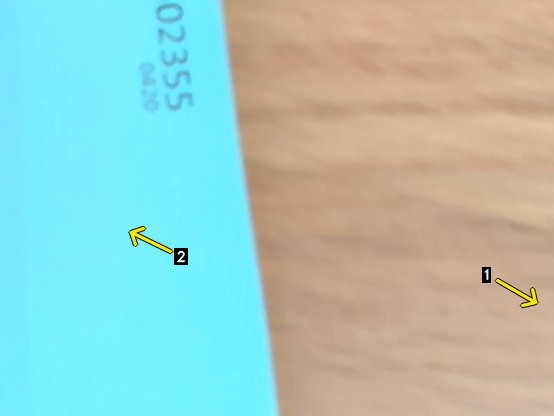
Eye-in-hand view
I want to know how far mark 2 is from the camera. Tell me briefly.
Close to 5 inches.
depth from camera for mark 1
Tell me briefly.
I'd say 5 inches.
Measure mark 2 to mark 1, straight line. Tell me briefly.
Somewhere around 2 inches.
